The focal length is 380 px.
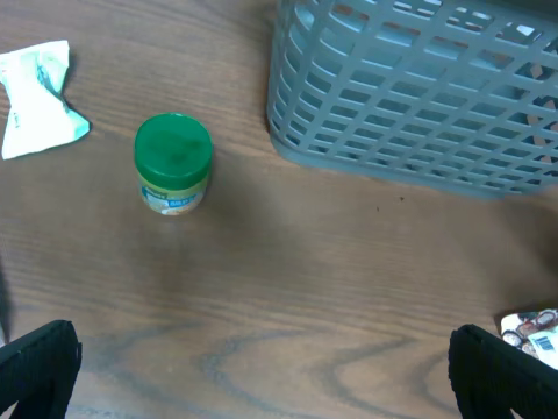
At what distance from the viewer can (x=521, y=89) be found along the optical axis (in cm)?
30.7

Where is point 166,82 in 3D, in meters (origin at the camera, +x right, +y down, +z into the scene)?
(-0.134, -0.151, 0.444)

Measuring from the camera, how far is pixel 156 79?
0.442 m

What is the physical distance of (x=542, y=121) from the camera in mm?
327

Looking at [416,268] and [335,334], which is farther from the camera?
[416,268]

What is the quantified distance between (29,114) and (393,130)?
1.113 feet

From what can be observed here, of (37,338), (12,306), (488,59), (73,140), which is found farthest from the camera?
(73,140)

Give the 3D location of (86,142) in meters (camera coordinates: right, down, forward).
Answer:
(-0.201, -0.070, 0.385)

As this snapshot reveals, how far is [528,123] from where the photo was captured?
337 mm

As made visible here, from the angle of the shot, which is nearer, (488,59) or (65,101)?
(488,59)

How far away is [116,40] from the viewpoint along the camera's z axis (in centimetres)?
45.1

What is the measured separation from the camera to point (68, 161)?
371 mm

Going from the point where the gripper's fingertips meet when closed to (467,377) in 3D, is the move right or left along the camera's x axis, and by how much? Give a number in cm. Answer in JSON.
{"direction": "right", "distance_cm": 4.8}

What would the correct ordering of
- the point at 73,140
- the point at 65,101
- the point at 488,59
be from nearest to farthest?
the point at 488,59 → the point at 73,140 → the point at 65,101

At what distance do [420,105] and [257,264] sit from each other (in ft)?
0.683

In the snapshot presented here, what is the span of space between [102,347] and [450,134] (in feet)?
1.209

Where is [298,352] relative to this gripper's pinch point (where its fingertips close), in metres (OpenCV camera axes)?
(0.022, 0.100, 0.261)

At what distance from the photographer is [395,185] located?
1.541ft

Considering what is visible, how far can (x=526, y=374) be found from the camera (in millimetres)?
69

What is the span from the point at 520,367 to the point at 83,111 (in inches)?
17.24

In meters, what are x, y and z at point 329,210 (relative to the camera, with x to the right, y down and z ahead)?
(0.056, 0.001, 0.430)

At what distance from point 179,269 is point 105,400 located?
0.405ft

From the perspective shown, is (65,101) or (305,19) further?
(65,101)

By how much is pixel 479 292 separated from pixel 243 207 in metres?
0.287

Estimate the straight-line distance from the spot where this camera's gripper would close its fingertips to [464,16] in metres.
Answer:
0.241

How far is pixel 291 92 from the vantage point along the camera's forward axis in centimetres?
33.5

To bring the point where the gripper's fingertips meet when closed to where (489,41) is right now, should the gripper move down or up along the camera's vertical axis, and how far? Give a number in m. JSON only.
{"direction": "up", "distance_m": 0.143}
